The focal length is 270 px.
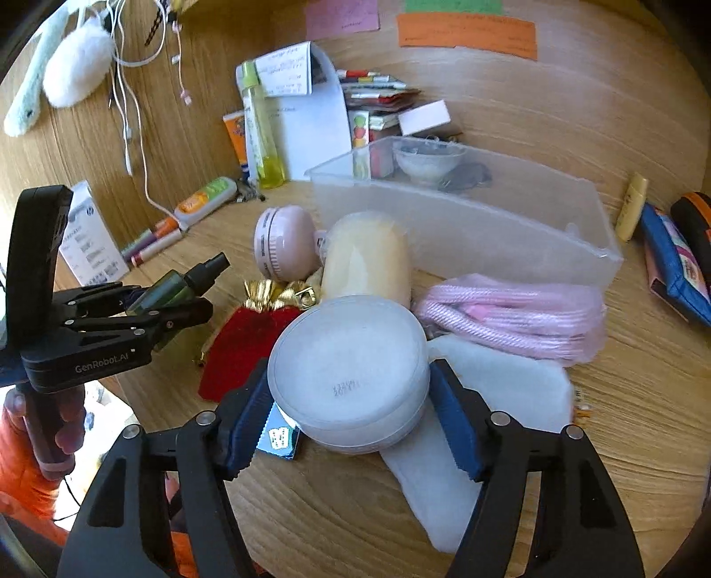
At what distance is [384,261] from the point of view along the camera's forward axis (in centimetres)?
15.4

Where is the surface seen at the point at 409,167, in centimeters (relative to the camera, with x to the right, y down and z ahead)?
(7.7, -16.9, 32.8)

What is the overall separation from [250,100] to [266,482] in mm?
440

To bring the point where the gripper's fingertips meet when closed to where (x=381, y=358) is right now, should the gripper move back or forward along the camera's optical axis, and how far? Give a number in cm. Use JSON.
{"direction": "back", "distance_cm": 3.1}

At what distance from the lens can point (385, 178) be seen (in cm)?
34.2

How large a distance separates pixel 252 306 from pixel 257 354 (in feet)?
0.112

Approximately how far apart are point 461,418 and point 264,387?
7.0cm

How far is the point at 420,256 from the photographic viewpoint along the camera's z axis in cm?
21.9

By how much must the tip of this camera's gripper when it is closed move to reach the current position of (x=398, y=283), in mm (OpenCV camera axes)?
(26, -44, 23)

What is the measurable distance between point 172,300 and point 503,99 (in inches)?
17.88

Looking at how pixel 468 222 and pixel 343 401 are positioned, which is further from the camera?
pixel 468 222

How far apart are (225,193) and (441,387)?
0.415 meters

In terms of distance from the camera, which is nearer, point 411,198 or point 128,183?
point 411,198

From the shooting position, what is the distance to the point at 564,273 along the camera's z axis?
0.140 m

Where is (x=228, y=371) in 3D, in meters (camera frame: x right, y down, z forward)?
(-0.079, 0.048, 0.161)

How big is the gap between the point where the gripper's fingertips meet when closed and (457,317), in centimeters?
6.2

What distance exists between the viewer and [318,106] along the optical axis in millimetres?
310

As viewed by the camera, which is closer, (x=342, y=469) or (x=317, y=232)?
(x=342, y=469)

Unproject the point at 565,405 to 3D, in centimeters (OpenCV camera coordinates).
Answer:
(9.3, 4.7, 8.5)

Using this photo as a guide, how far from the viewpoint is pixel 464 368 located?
0.121m

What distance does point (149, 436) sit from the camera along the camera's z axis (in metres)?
0.061

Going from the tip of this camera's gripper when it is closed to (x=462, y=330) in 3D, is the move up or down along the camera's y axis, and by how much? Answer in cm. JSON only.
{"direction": "up", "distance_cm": 1.9}

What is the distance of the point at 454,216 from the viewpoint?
0.562ft

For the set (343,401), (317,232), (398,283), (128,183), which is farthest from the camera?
(128,183)

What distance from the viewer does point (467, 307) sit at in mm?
143

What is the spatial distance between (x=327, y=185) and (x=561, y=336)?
204mm

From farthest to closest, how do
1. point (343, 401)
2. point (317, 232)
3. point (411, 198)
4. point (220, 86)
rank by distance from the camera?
point (220, 86) → point (317, 232) → point (411, 198) → point (343, 401)
